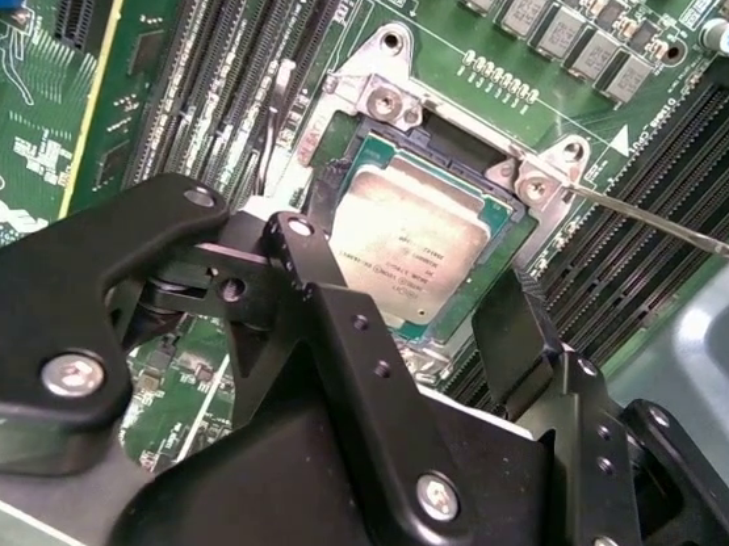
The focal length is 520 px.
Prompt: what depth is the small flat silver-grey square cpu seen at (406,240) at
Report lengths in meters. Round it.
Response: 0.15 meters.

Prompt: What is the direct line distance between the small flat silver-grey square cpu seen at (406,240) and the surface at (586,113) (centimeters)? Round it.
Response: 6 centimeters.

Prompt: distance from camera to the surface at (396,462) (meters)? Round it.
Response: 0.06 meters.

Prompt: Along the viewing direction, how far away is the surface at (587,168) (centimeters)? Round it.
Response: 14 centimeters.

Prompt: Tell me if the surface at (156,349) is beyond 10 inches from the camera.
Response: No.

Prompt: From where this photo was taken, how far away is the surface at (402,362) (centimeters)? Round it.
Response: 8 centimeters.

